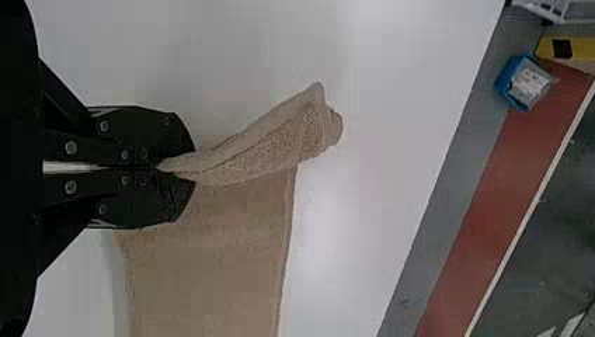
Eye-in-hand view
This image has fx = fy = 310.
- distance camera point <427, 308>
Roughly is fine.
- approx. 2.3 m
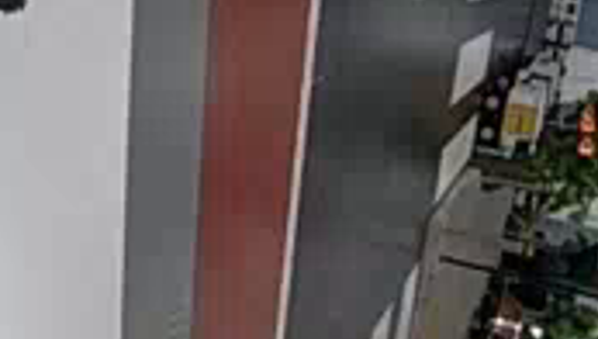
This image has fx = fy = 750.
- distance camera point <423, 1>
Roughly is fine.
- approx. 4.9 m
